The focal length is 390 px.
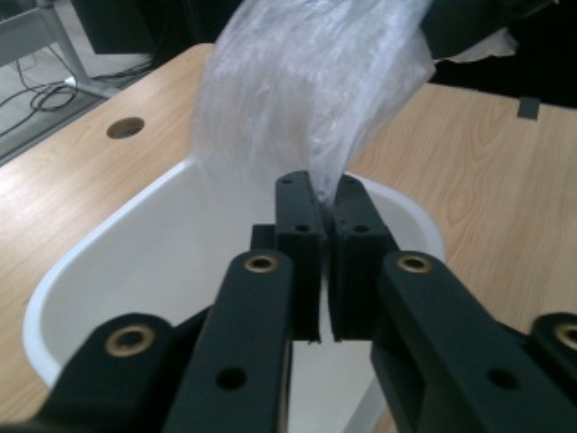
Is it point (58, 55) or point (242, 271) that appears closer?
point (242, 271)

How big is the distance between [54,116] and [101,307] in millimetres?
1991

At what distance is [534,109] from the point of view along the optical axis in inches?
17.78

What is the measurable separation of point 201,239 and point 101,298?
0.056 metres

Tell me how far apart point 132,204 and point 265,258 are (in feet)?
0.364

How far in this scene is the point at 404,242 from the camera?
15.5 cm

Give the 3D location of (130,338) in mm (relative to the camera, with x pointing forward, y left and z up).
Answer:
(61, 24, -19)

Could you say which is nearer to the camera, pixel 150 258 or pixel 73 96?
pixel 150 258

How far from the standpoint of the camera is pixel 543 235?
1.077 ft

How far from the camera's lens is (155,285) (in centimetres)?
18.9

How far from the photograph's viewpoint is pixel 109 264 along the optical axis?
16.4cm

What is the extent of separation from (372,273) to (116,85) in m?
2.129

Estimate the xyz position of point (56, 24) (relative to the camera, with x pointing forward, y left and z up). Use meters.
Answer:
(1.725, 1.024, 0.850)

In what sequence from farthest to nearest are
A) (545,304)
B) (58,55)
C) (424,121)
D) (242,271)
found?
(58,55) → (424,121) → (545,304) → (242,271)

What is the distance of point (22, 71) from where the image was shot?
2127mm

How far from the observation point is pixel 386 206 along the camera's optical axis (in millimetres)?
159

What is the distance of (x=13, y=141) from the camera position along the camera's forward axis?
5.587 feet

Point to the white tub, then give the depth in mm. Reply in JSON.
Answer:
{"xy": [92, 262], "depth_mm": 157}

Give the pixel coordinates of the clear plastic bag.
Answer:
[307, 82]
